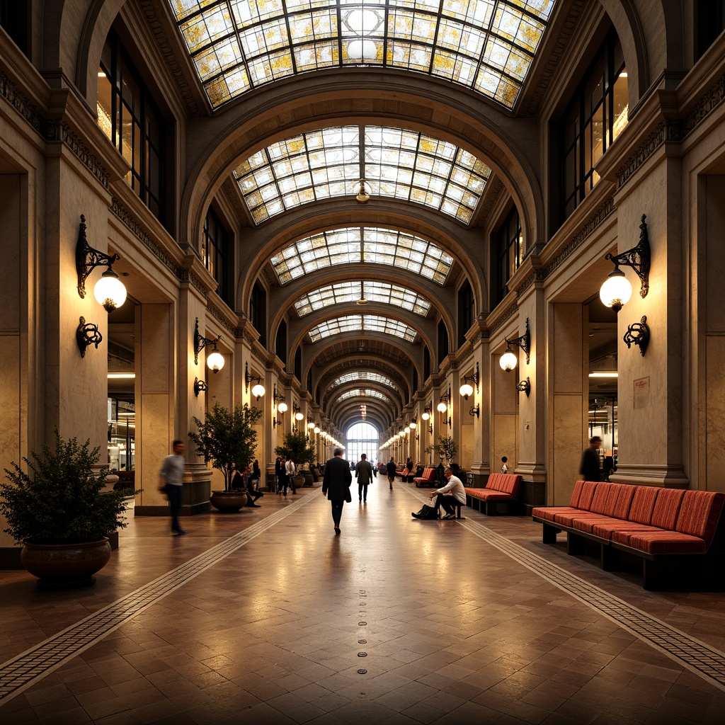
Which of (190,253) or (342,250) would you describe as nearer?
(190,253)

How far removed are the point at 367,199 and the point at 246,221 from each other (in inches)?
166

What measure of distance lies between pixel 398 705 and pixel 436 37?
14.6m

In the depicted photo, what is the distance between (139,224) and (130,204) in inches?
33.9

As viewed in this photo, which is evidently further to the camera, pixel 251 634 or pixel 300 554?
pixel 300 554

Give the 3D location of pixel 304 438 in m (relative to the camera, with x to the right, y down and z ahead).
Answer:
(-2.50, 3.26, 27.80)

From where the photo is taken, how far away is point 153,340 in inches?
567

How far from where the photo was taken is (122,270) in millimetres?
11938

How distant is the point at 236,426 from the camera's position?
15195mm

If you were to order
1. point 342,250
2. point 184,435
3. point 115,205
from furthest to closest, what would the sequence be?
point 342,250 > point 184,435 > point 115,205

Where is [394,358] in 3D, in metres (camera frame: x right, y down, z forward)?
(2.42, -0.29, 48.81)

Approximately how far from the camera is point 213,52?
46.2 feet

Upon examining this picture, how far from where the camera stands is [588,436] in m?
13.9

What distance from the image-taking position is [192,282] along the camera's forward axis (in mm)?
15336

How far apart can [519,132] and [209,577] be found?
1254cm

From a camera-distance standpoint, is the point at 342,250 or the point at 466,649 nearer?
the point at 466,649

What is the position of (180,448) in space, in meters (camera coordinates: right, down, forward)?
(-3.18, 1.50, 11.36)

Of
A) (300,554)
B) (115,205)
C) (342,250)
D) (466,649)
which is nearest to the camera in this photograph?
(466,649)

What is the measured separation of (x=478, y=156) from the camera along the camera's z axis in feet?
55.0

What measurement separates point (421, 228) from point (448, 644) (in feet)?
65.6

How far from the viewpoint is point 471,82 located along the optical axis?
50.7 feet

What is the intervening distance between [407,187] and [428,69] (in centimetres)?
668

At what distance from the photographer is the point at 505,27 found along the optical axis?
13.6m
